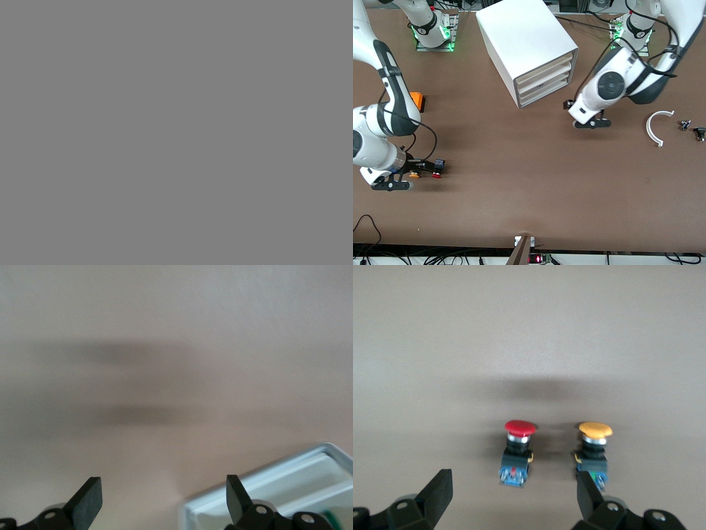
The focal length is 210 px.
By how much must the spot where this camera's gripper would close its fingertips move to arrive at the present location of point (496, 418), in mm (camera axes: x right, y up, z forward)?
(-35, 32, 125)

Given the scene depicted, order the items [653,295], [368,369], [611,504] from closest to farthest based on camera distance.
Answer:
1. [611,504]
2. [653,295]
3. [368,369]

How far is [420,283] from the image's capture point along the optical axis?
0.894 feet

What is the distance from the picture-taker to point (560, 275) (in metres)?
0.262

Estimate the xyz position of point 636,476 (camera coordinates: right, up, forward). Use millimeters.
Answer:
(143, -106, 288)

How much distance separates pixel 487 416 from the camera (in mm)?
289

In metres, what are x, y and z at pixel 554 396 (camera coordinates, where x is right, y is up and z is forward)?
(0.030, 0.002, 0.281)

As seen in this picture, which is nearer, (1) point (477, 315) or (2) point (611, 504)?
(2) point (611, 504)

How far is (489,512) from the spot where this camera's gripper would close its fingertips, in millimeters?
183

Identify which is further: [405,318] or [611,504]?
[405,318]

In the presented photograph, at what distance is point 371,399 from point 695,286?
0.444 metres

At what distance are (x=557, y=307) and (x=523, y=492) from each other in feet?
0.827

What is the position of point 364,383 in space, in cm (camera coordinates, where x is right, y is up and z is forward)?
(-23.1, 2.0, 29.3)

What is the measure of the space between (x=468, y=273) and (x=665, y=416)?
12.33 inches

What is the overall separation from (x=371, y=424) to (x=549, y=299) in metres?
0.299

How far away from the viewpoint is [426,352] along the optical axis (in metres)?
0.283

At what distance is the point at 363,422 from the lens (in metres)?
0.300

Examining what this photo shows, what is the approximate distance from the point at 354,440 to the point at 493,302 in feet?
0.905

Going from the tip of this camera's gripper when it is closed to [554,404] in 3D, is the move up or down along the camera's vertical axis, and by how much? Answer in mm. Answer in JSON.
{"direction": "up", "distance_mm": 52}

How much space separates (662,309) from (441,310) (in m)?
0.279

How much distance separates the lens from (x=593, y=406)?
0.917 ft

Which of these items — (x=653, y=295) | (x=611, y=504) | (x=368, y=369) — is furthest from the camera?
(x=368, y=369)

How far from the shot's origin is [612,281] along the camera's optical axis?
260mm

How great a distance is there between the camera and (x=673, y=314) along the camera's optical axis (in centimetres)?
26.1

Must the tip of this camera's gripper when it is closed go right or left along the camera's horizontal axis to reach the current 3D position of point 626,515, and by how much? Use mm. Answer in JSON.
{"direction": "right", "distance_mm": 56}

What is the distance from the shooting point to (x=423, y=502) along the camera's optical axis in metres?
0.113

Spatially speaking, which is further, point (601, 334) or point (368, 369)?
point (368, 369)
